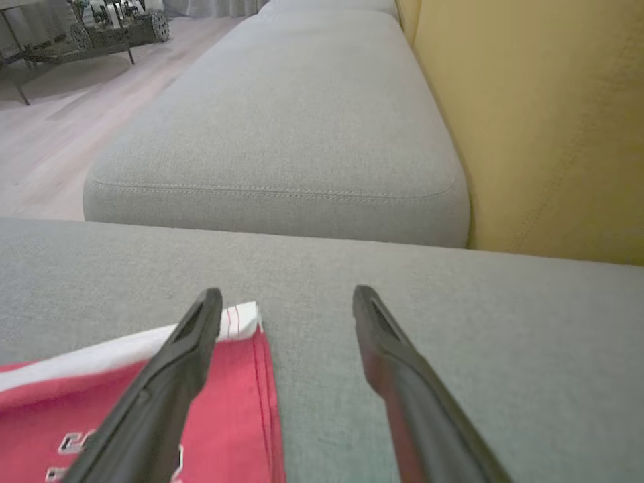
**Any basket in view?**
No.

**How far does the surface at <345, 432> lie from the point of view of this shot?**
162 millimetres.

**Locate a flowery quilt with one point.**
Not in the image.

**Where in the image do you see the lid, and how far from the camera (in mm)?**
Not in the image.

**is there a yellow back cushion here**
Yes.

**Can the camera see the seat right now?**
Yes.

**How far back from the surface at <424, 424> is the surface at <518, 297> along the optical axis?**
181 millimetres.

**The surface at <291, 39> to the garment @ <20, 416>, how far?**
880 millimetres.

